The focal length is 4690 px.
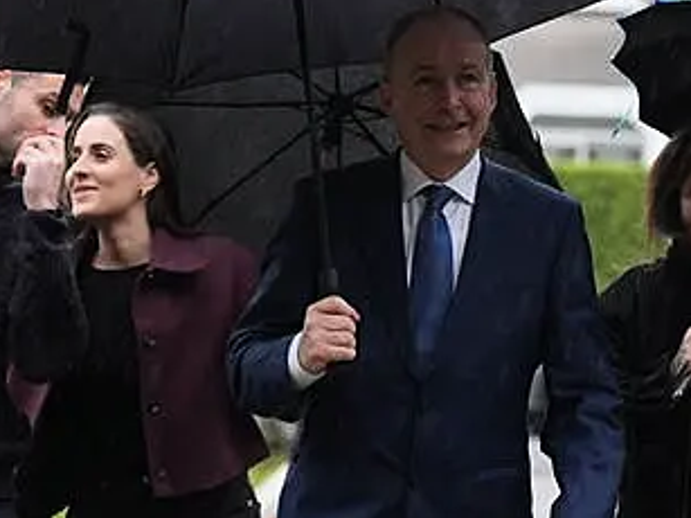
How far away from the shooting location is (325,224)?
957 cm

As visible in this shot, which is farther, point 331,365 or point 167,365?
point 167,365

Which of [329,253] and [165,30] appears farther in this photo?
[165,30]

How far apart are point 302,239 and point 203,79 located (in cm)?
163

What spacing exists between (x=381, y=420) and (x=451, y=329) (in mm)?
228

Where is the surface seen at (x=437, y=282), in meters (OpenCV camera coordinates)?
(0.19, 0.05, 9.50)

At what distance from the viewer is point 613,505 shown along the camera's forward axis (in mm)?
9279

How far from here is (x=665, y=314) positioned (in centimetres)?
1016

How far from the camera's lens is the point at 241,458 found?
11447mm

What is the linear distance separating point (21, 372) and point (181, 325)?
122 cm

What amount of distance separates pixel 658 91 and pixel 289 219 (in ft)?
3.59

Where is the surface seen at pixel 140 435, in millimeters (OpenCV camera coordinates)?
(-495, 427, 11343)

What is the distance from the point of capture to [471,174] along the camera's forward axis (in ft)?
31.8

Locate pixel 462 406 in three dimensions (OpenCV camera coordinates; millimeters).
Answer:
(232, 293, 9307)

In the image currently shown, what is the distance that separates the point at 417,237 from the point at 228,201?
104 inches

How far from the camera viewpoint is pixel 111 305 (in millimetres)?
11467

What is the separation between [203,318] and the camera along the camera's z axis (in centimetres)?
1142

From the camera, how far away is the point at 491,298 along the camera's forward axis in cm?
942

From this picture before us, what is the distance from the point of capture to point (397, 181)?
974 cm

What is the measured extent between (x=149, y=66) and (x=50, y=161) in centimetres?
131

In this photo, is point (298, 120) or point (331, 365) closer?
point (331, 365)
